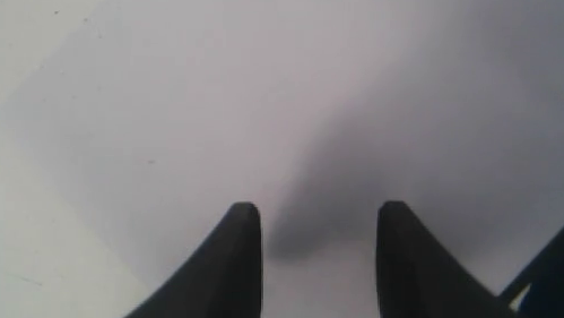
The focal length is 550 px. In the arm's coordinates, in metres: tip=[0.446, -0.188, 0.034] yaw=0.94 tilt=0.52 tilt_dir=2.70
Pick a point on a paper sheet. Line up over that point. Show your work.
Paper sheet: pixel (291, 17)
Going straight down, the gripper lands at: (322, 238)
Error right in the image ≈ -0.008 m
Error up in the image ≈ 0.053 m
Image right, in the arm's axes = (cos(yaw), sin(yaw)) = (cos(0.94), sin(0.94)) = (0.590, 0.808)
Image up, in the arm's axes = (-sin(yaw), cos(yaw)) = (-0.808, 0.590)
Move = error right * image right + error up * image up = -0.008 * (0.590, 0.808) + 0.053 * (-0.808, 0.590) = (-0.048, 0.025) m
Target = tip + move = (0.446, -0.188) + (-0.048, 0.025) = (0.398, -0.163) m
Distance to move = sqrt((-0.048)^2 + 0.025^2) = 0.054 m
Lined up before moving (within 0.02 m)? 0.054 >= 0.02, so no
